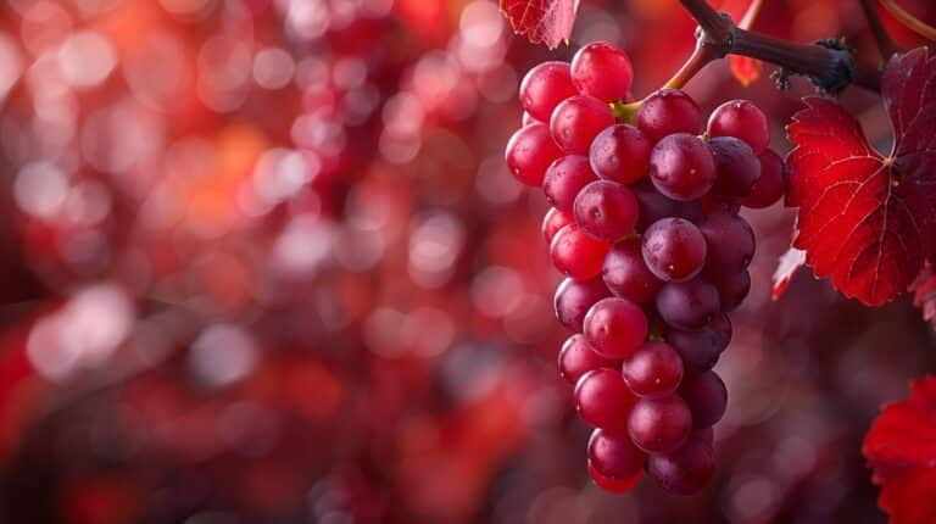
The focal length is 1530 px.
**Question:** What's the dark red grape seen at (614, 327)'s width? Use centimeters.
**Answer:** 2.1 cm

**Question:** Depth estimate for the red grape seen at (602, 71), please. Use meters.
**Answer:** 0.503 m

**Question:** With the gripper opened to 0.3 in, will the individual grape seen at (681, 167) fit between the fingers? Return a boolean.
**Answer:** false

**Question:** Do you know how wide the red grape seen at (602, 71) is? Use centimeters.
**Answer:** 2.1 cm

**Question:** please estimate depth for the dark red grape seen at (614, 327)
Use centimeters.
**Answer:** 49.7 cm

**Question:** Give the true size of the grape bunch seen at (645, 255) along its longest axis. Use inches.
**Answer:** 5.7 in

